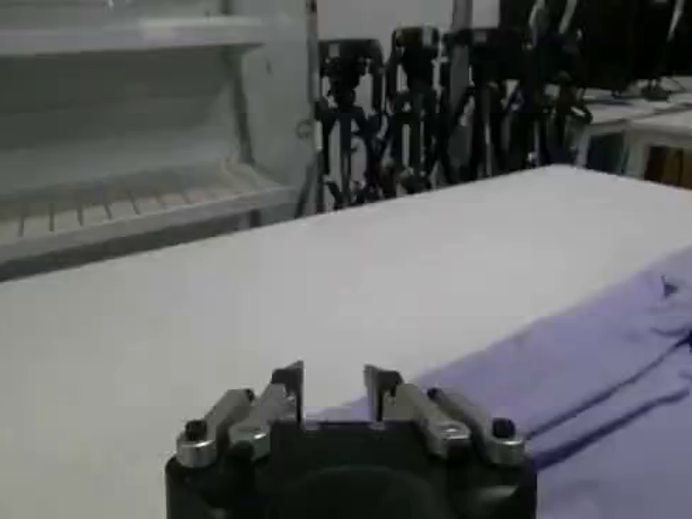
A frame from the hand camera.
Which has the lower depth value, the purple cloth near [618, 367] or the spot at pixel [85, 102]? -> The purple cloth near [618, 367], it seems.
Which one is farther, camera-wise: the spot at pixel [550, 161] or the spot at pixel [427, 30]? -> The spot at pixel [550, 161] is the farther one.
Find the depth of the spot at pixel [489, 133]. -> It's roughly 155.3cm from the lens.
Tell me how far it is between the spot at pixel [85, 102] and the purple cloth near [618, 367]. -> 127.1cm or so.
